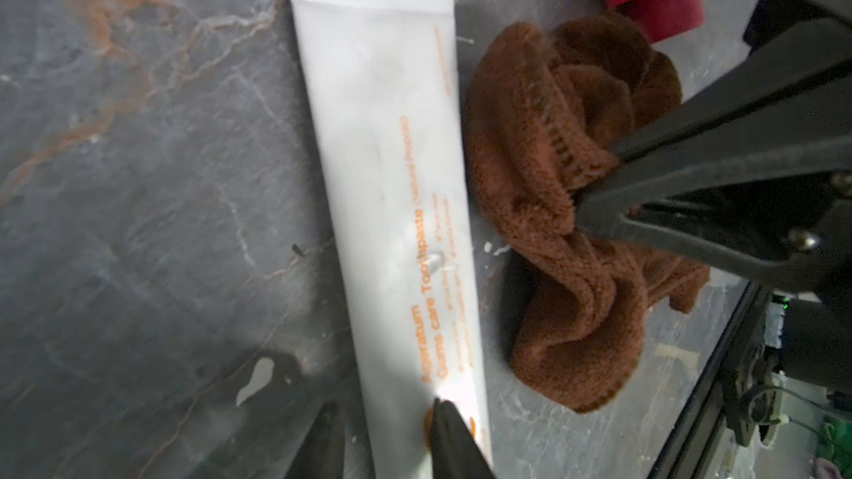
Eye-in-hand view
Question: lateral/vertical alignment correction for the brown cloth at 543,183
Use mm.
Answer: 46 mm to the right, 40 mm up.

Question: From the camera, how far is the brown cloth at 543,183? Use mm.
Answer: 113 mm.

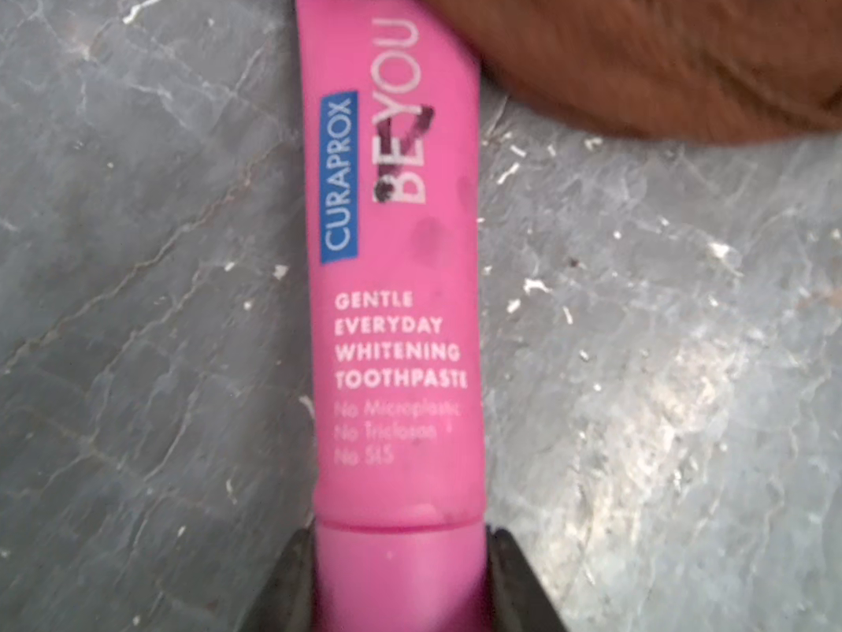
Question: lateral/vertical alignment correction for the bunched brown terry cloth at 751,5
Use mm.
Answer: 79 mm to the right, 81 mm up.

Question: From the camera, how far is the bunched brown terry cloth at 751,5? Use mm.
Answer: 119 mm.

